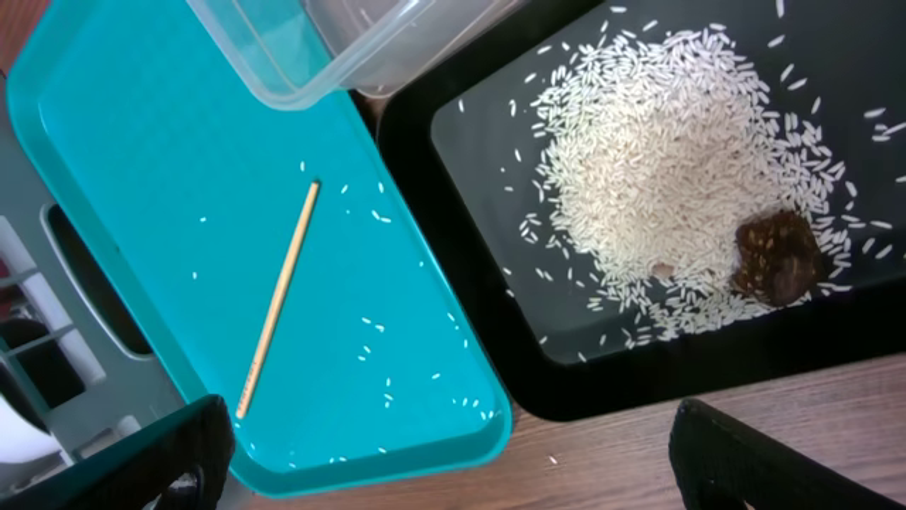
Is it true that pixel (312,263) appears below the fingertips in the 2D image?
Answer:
No
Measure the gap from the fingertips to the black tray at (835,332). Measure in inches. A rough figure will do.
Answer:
About 8 inches
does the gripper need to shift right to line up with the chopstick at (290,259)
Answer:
No
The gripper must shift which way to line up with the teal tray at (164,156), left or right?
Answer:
Left
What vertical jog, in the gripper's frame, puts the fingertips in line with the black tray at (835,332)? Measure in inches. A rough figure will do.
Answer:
Down: 2 inches
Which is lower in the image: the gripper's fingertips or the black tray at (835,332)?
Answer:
The gripper's fingertips
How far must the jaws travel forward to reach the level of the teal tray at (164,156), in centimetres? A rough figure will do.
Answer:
About 27 centimetres
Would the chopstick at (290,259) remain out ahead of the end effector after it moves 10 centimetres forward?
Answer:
Yes
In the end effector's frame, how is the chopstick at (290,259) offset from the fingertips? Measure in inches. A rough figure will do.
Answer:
Left: 4 inches, down: 3 inches, forward: 9 inches
